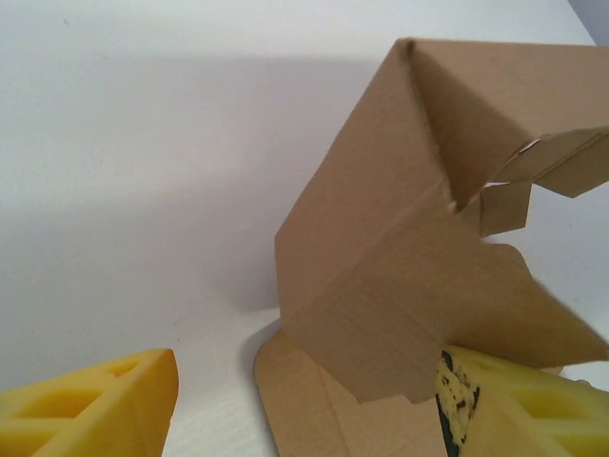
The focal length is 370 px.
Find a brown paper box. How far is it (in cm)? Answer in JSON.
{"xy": [387, 278], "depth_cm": 8.4}
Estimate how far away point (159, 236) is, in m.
0.165
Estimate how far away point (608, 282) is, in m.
0.323
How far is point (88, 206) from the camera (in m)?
0.157
